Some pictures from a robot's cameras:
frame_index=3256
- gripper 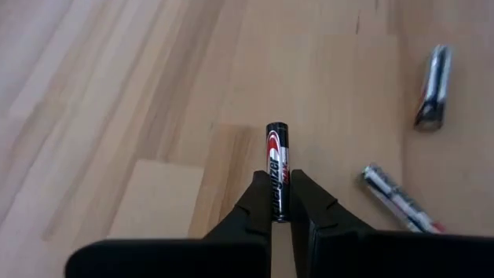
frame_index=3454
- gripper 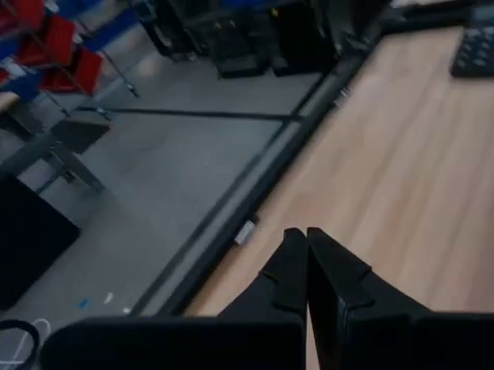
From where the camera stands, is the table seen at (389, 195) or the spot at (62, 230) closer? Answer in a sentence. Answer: Of the table seen at (389, 195) and the spot at (62, 230), nearest the camera position is the table seen at (389, 195).
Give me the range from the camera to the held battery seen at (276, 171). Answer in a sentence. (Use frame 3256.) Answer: The distance between the lens and the held battery seen at (276, 171) is 0.101 m.
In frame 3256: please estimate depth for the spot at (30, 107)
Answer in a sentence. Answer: The distance between the lens and the spot at (30, 107) is 0.180 m.
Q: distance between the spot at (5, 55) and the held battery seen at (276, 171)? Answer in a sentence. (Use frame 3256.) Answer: The estimated distance from the held battery seen at (276, 171) to the spot at (5, 55) is 0.255 m.
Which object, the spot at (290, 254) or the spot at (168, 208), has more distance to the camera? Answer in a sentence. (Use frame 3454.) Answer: Of the spot at (290, 254) and the spot at (168, 208), the one farther from the camera is the spot at (168, 208).
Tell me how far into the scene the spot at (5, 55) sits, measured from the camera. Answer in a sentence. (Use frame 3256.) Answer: Measured from the camera, the spot at (5, 55) is 0.212 m away.
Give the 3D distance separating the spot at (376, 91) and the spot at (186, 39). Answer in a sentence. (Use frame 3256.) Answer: The segment joining the spot at (376, 91) and the spot at (186, 39) has a length of 0.126 m.
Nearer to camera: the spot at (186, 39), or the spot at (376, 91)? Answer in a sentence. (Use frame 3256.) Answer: In the comparison between the spot at (186, 39) and the spot at (376, 91), the closer to the camera is the spot at (376, 91).
